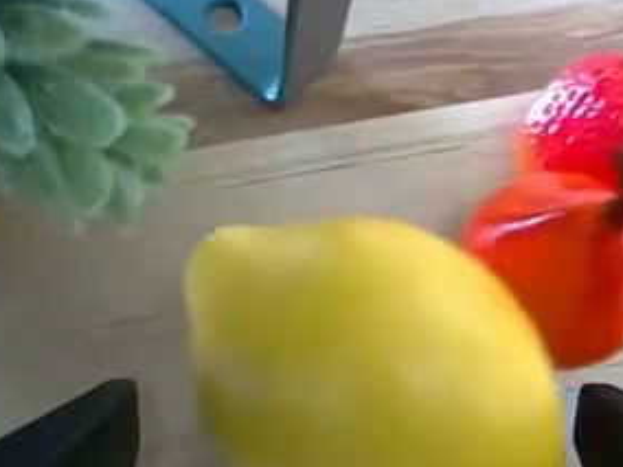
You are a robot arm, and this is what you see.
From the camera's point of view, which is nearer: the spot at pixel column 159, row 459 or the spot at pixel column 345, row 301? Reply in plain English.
Closer: the spot at pixel column 345, row 301
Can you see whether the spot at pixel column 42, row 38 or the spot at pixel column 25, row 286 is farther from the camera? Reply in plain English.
The spot at pixel column 25, row 286 lies farther out.
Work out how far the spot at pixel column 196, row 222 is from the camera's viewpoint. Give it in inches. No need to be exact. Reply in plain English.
Approximately 5 inches.
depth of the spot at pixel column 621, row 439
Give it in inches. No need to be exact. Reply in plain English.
I'd estimate 3 inches.
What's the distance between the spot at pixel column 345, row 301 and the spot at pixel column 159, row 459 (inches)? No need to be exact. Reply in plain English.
Around 2 inches.
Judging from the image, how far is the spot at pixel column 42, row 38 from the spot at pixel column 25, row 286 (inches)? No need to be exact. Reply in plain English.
Approximately 3 inches.
